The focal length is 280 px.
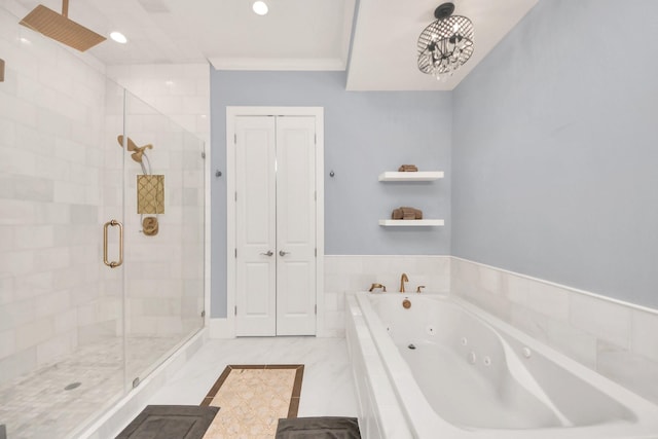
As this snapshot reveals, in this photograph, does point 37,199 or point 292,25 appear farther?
point 292,25

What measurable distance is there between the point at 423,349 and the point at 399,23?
237 centimetres

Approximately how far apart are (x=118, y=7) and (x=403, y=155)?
2584 millimetres

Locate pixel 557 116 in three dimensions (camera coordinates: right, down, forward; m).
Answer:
(1.19, -0.54, 1.47)

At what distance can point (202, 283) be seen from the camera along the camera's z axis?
2.75 metres

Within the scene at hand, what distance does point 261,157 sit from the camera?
2.75 meters

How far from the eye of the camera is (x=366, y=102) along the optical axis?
278 cm

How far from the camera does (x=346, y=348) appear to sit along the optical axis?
8.29 ft

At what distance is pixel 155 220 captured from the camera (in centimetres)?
231

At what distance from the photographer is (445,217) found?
9.19ft

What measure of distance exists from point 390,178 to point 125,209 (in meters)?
2.08

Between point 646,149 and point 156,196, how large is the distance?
9.51 ft

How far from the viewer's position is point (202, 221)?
2746 mm

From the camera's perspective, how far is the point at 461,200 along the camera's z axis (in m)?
2.60

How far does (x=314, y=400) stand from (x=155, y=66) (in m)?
3.25

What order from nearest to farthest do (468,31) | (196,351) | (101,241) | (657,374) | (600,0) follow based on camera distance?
(657,374)
(600,0)
(468,31)
(101,241)
(196,351)

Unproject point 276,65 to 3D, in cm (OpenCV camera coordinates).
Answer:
(-51, -149, 273)

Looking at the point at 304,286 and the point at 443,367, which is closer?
the point at 443,367

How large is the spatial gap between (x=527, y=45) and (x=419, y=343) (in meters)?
2.24

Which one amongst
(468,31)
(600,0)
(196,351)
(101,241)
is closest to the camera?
(600,0)

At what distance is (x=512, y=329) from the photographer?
67.6 inches

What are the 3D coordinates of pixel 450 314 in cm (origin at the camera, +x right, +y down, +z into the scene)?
(100, 78, 231)

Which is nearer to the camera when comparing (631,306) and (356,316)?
(631,306)
